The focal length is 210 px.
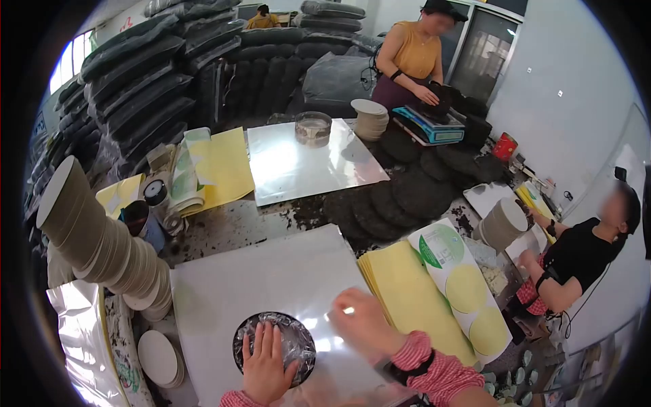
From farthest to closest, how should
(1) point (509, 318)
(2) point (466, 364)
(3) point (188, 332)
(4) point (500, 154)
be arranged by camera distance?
1. (4) point (500, 154)
2. (1) point (509, 318)
3. (2) point (466, 364)
4. (3) point (188, 332)

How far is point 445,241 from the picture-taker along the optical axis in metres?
0.605

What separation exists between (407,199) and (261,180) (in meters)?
0.500

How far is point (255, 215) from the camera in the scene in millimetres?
623

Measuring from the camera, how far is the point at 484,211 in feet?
2.642

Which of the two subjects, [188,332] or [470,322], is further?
[470,322]

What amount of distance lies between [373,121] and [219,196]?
0.711 m

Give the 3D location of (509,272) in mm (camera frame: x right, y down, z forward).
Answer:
(686, 244, 617)

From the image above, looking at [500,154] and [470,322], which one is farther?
[500,154]

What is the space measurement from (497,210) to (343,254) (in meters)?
0.557

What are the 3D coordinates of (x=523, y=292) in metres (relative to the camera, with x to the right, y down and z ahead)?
(0.815, 0.358, 0.612)

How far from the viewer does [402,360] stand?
299 millimetres

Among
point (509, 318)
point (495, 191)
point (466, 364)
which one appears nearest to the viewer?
point (466, 364)

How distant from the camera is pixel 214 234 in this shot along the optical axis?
551mm

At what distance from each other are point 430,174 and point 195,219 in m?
0.882

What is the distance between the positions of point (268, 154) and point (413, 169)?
0.590 m

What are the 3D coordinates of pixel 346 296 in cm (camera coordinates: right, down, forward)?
(0.9, 15.6, 36.7)

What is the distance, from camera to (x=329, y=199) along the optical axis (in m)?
0.678

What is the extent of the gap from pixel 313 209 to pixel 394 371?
51.9 centimetres

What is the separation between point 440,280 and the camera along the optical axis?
53.8 cm

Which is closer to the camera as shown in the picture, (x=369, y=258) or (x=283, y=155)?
(x=369, y=258)

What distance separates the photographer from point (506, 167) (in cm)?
121.9

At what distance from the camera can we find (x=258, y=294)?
458 millimetres
